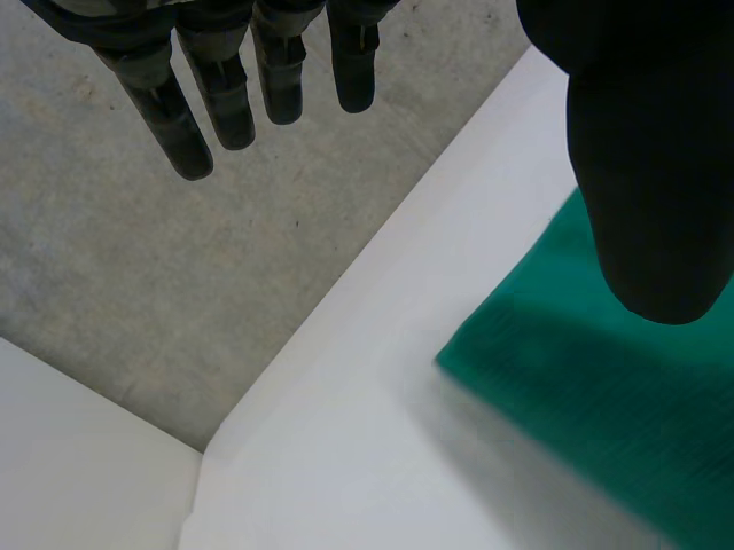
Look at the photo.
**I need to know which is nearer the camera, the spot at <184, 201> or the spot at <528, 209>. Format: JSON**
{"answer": "spot at <528, 209>"}

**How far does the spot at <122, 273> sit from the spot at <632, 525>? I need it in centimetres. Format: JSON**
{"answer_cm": 62.9}

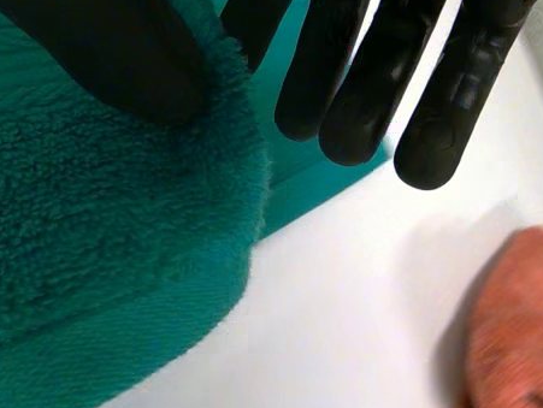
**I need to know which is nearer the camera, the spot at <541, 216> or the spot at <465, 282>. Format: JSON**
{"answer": "spot at <465, 282>"}

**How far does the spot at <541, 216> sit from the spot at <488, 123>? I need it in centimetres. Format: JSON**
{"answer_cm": 9.9}

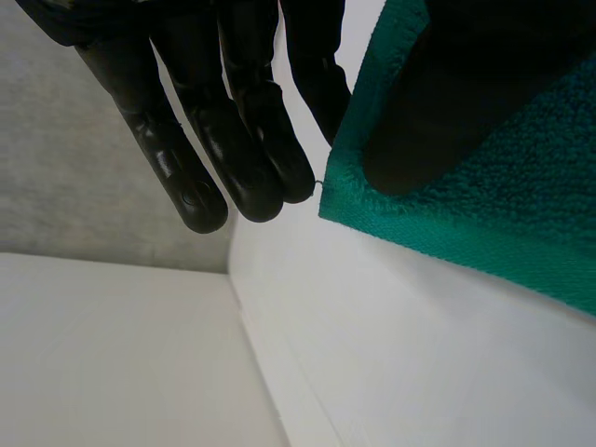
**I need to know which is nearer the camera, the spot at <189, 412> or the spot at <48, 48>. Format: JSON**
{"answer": "spot at <189, 412>"}

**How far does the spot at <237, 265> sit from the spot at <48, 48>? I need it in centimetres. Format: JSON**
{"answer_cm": 41.9}

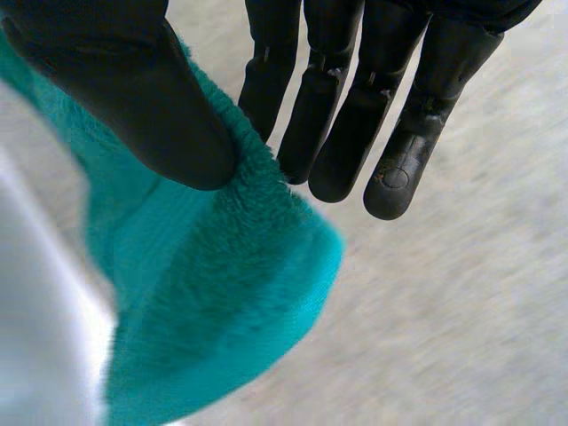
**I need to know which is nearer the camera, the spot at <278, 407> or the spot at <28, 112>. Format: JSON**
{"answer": "spot at <278, 407>"}

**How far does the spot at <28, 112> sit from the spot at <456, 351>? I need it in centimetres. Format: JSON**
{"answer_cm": 80.0}

